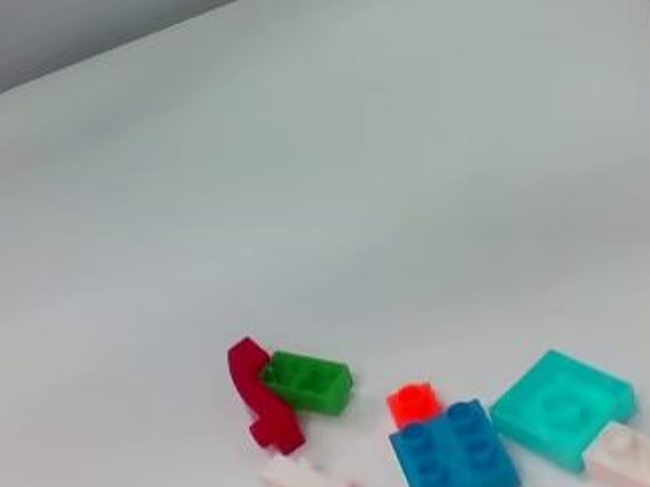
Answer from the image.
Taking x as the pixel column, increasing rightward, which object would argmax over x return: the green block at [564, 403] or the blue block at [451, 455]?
the green block
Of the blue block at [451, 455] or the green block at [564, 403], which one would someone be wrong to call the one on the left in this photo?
the green block
